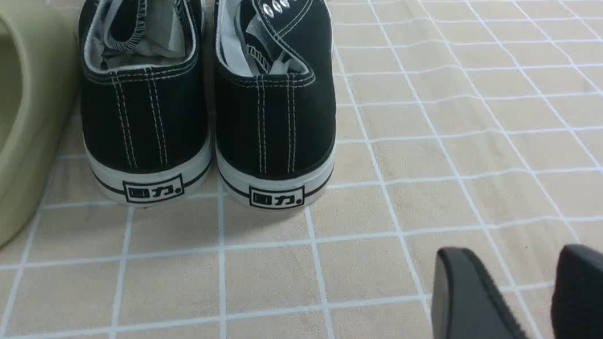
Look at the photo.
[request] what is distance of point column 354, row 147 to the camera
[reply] 0.331m.
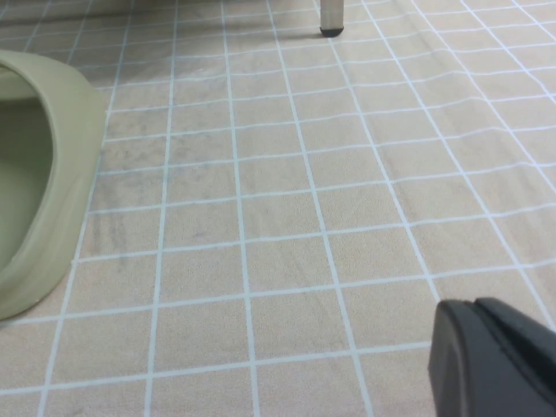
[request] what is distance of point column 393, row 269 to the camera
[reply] 0.286m.
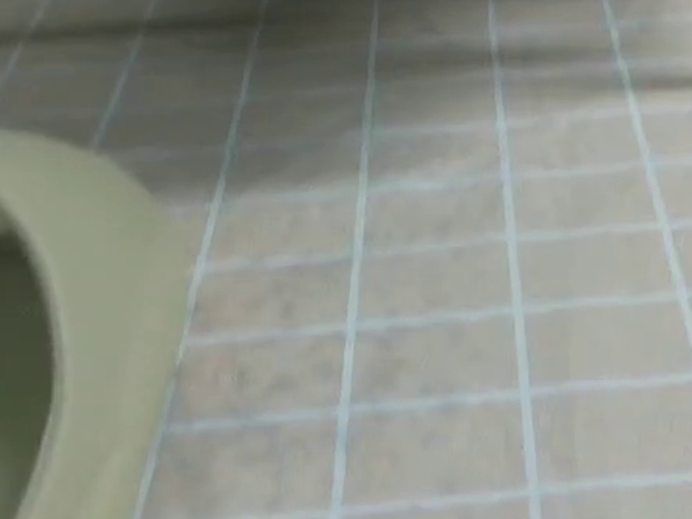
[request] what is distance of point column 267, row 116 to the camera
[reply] 0.530m.
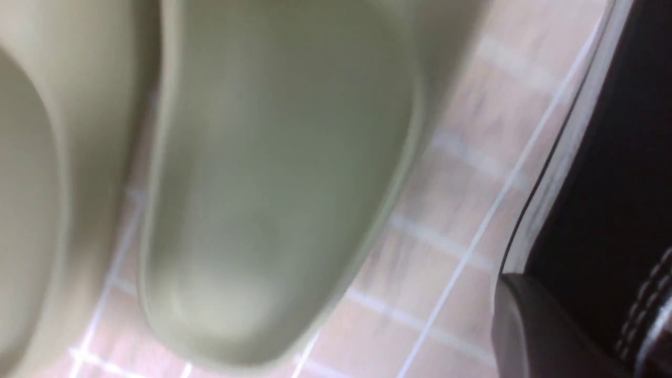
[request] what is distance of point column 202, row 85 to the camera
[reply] 0.171m.
